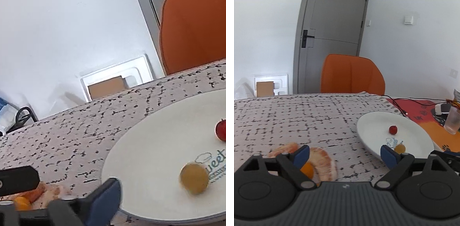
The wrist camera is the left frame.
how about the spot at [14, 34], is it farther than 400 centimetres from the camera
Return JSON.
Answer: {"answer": false}
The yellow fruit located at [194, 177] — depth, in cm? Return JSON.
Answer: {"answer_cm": 24}
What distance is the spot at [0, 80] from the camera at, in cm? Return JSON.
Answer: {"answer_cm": 208}
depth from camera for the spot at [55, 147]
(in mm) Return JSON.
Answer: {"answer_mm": 497}
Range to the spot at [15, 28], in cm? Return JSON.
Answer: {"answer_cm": 189}
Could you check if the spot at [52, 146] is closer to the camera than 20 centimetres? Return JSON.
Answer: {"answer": false}
